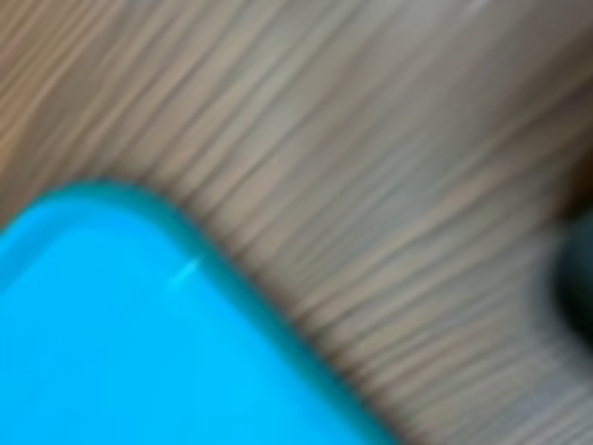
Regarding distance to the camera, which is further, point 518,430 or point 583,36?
point 518,430

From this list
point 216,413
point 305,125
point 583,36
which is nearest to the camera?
point 583,36

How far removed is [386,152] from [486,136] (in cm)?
3.1

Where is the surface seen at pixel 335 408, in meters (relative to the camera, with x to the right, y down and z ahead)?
(0.013, 0.069, 0.329)

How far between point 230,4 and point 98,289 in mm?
118

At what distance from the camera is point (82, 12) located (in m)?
0.32

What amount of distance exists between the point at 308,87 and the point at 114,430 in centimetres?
15.9

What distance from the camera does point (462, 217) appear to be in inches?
12.23

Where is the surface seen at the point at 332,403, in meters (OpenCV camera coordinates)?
(0.012, 0.067, 0.329)

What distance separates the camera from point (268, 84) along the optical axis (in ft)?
1.02

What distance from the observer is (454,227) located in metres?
0.31

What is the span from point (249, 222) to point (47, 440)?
135 millimetres

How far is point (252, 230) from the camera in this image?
32.4cm

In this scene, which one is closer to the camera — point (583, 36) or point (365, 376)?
point (583, 36)

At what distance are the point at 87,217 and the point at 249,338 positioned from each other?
0.252ft

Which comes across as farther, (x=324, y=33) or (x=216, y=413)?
(x=216, y=413)

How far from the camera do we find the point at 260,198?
32.1cm

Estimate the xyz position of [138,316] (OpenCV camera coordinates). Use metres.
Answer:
(-0.062, 0.037, 0.338)

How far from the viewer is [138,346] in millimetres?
342

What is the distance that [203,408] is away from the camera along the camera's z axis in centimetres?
34.3

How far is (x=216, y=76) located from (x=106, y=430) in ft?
0.50

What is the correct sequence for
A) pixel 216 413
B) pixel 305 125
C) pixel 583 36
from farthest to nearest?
1. pixel 216 413
2. pixel 305 125
3. pixel 583 36

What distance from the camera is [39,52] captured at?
32.2 cm
